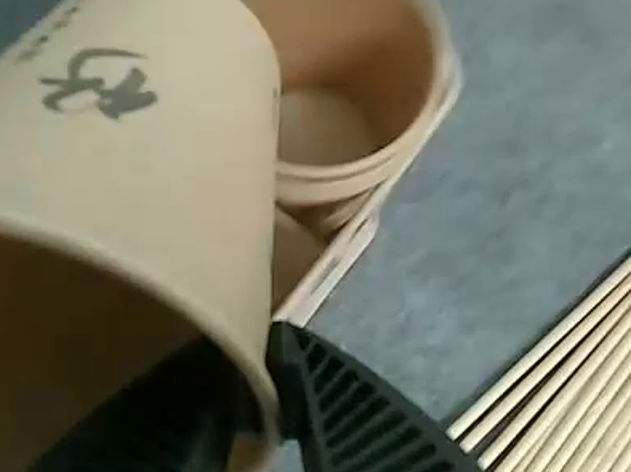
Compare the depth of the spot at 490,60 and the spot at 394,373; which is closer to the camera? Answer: The spot at 394,373
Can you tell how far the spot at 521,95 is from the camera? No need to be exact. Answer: About 43 cm
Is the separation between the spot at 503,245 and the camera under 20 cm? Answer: No
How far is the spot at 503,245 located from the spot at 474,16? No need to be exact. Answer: About 15 cm
